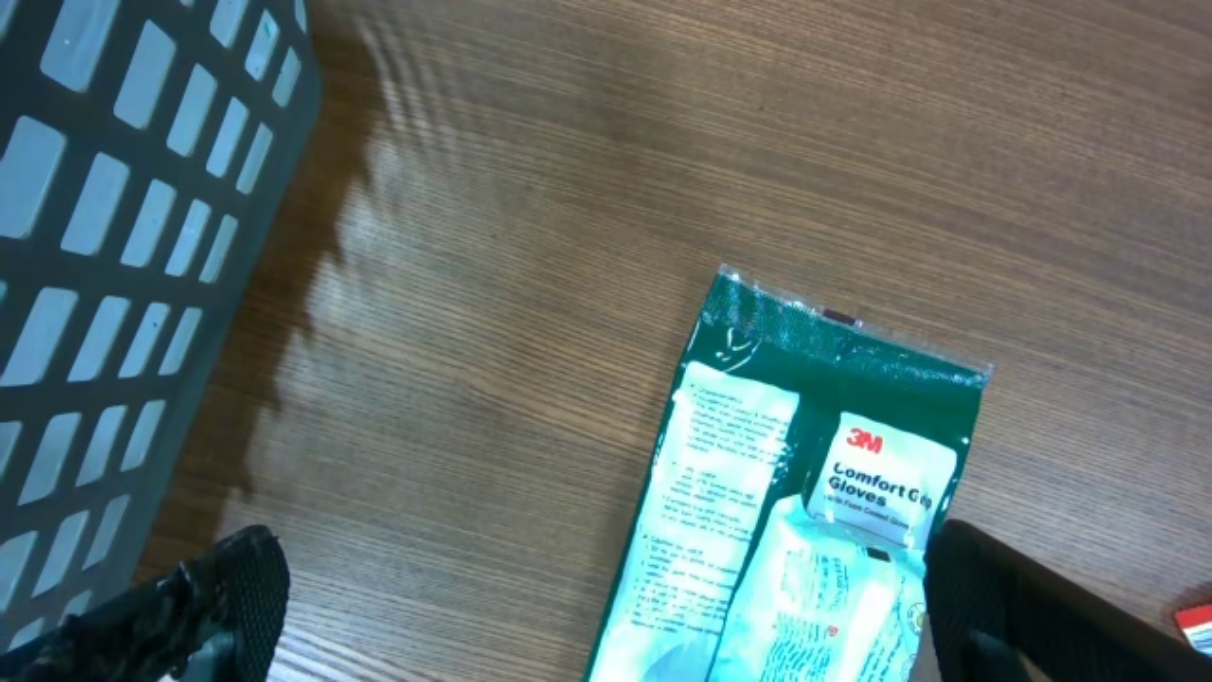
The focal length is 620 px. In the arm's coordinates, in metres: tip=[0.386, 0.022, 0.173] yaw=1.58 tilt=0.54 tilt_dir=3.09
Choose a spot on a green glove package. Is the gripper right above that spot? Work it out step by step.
Green glove package: pixel (815, 438)
Spot straight below the gripper: (590, 451)
Gap right in the image ≈ 0.100 m
Gap up in the image ≈ 0.007 m
Image right, in the arm's axes = (cos(yaw), sin(yaw)) = (cos(1.58), sin(1.58)) = (-0.009, 1.000)
Image up, in the arm's axes = (-sin(yaw), cos(yaw)) = (-1.000, -0.009)
Move = gap right × image right + gap up × image up = 0.100 × (-0.009, 1.000) + 0.007 × (-1.000, -0.009) = (-0.008, 0.100) m
Goal = tip + move = (0.386, 0.022) + (-0.008, 0.100) = (0.378, 0.122) m
Length of the move = √((-0.008)² + 0.100²) = 0.100 m
Lined up (within 0.02 m)? 0.100 ≥ 0.02, so no
